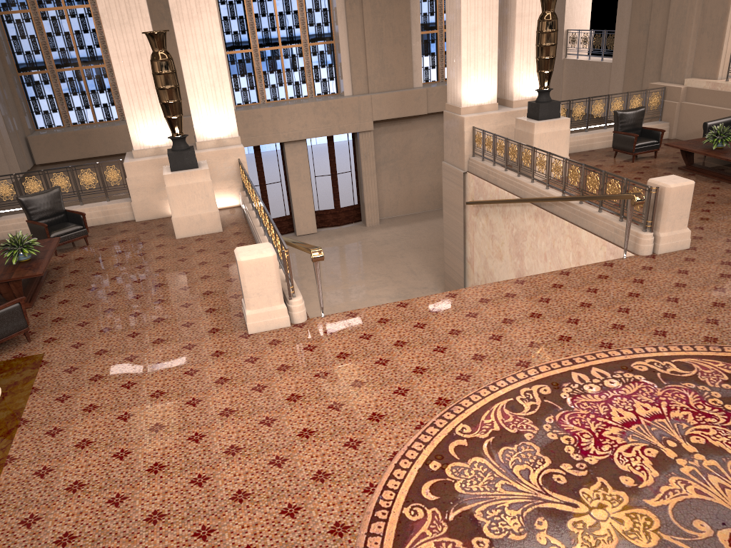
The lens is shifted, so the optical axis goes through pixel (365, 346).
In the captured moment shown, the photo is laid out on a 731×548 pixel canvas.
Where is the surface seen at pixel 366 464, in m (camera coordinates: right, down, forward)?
(0.01, 0.84, 4.50)

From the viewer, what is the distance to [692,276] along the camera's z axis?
685 centimetres

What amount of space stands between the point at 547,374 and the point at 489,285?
1944mm

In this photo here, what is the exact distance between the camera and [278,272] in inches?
249

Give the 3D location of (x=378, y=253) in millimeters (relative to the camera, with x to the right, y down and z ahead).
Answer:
(352, -2467, 16769)

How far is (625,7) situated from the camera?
45.4ft

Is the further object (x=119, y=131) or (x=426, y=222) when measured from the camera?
(x=426, y=222)

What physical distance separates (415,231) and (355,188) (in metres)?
2.29

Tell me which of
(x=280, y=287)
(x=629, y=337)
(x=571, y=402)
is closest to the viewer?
(x=571, y=402)

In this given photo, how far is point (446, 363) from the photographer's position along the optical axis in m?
5.64

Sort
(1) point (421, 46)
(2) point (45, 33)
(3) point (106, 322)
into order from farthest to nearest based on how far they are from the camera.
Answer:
(1) point (421, 46), (2) point (45, 33), (3) point (106, 322)

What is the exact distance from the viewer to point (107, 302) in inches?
297

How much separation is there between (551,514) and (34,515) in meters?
3.45

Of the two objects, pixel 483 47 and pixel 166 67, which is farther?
pixel 483 47

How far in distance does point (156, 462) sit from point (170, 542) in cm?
89

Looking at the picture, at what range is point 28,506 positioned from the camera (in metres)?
4.39

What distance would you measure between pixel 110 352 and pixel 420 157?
14.5m

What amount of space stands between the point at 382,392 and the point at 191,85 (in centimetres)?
724

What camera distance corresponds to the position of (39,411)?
18.0 ft

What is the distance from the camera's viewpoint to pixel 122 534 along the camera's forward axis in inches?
161

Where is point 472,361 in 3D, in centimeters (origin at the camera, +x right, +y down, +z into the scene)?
(96, 14, 564)

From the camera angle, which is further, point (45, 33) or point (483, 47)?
point (45, 33)

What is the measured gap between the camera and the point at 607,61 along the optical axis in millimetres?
15096
